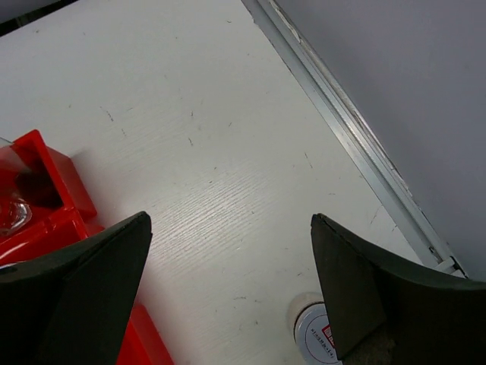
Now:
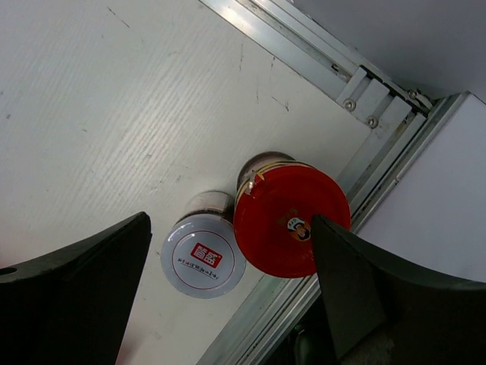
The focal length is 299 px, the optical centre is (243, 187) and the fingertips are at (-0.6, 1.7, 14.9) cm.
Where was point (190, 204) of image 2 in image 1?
[305, 298]
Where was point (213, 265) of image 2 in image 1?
[333, 345]
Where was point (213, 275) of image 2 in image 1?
[330, 353]
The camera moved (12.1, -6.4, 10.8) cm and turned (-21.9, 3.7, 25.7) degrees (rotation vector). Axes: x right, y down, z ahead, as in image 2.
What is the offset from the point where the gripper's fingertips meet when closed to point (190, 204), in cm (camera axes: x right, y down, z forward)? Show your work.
Same point in image 1: (305, 298)
Lens distortion: small
With the camera's turn undone = (305, 298) rotated by (21.9, -3.7, -25.7) degrees = (298, 151)
Disparity in x = 298 − 190 = 108 px
Pixels from centre = 298 − 243 = 55 px
Depth = (focal length × move right − pixels from centre × move ahead) / disparity = (299 × 12.1 − 55 × 10.8) / 108 = (3617.9 − 594) / 108 = 3023.9 / 108 = 28.0 cm
Right of the camera = (x − centre x) × depth / focal length = (190 − 243) × 28.0 / 299 = -5.0 cm
Down from the camera = (y − centre y) × depth / focal length = (204 − 187) × 28.0 / 299 = 1.6 cm
Offset = (right, down, depth) − fingertips = (-5.0, 1.6, 28.0) − (-0.6, 1.7, 14.9) = (-4.4, -0.1, 13.1) cm
Between the fingers? no
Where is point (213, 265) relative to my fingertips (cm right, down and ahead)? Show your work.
Same point in image 1: (333, 345)
Lens distortion: small
With the camera's turn undone = (333, 345) rotated by (21.9, -3.7, -25.7) degrees = (335, 177)
Disparity in x = 335 − 213 = 122 px
Pixels from centre = 335 − 243 = 92 px
Depth = (focal length × move right − pixels from centre × move ahead) / disparity = (299 × 12.1 − 92 × 10.8) / 122 = (3617.9 − 993.6) / 122 = 2624.3 / 122 = 21.5 cm
Right of the camera = (x − centre x) × depth / focal length = (213 − 243) × 21.5 / 299 = -2.2 cm
Down from the camera = (y − centre y) × depth / focal length = (265 − 187) × 21.5 / 299 = 5.6 cm
Offset = (right, down, depth) − fingertips = (-2.2, 5.6, 21.5) − (-0.6, 1.7, 14.9) = (-1.6, 3.9, 6.6) cm
Between the fingers? no
